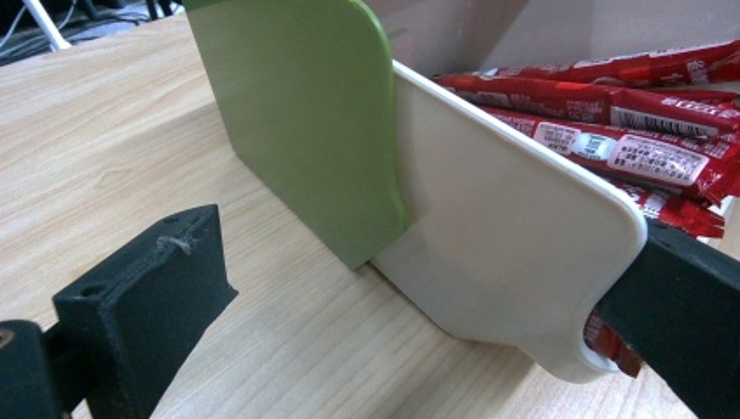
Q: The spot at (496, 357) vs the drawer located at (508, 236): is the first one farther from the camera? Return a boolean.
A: True
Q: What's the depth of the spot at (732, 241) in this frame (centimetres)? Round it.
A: Depth: 20 cm.
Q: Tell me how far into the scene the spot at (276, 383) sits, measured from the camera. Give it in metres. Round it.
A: I'd estimate 0.16 m.
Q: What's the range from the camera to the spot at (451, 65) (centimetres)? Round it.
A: I'd say 24 cm.
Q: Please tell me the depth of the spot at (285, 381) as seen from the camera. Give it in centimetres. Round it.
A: 16 cm from the camera.
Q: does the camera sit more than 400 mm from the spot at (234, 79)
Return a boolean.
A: False
